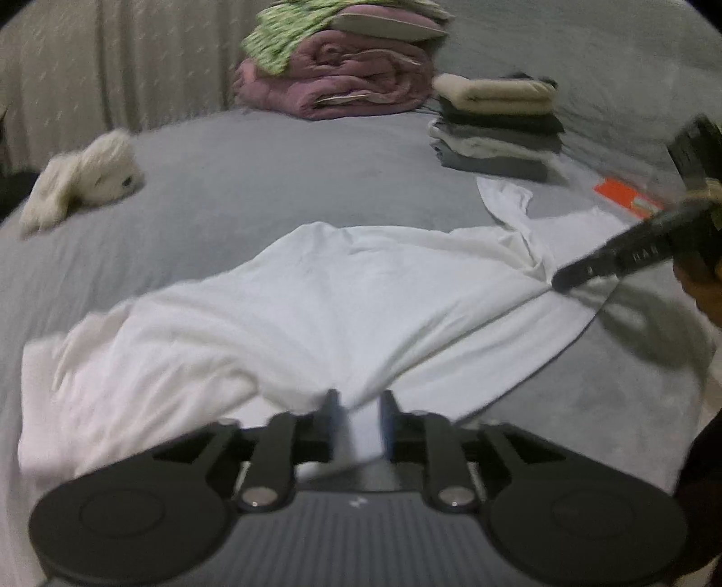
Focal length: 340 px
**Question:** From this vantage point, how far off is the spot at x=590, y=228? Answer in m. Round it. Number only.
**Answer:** 0.37

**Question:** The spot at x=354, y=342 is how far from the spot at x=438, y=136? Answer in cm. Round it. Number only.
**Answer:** 53

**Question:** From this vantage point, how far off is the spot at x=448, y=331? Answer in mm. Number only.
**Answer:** 209

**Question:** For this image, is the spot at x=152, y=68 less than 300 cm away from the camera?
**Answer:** yes

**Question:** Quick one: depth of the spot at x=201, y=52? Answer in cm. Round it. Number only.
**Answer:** 155

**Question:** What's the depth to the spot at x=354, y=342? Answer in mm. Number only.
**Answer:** 203

